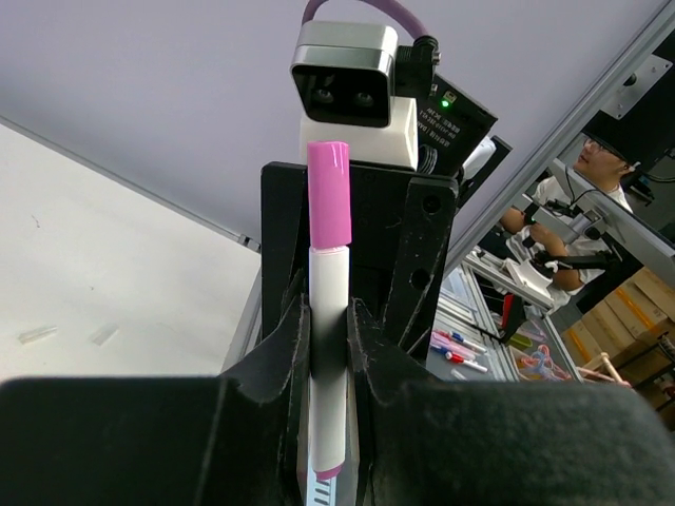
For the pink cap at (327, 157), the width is 1.2 cm.
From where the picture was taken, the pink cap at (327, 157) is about 11.4 cm away.
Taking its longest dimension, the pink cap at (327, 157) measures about 3.0 cm.
